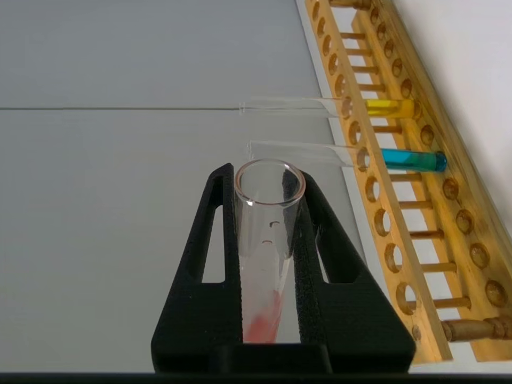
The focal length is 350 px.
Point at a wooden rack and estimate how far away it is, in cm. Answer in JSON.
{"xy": [504, 326], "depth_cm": 23.8}
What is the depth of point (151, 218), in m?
0.473
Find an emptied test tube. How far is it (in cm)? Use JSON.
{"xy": [270, 180], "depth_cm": 12.6}
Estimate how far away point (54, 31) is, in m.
0.602
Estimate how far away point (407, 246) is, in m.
0.244
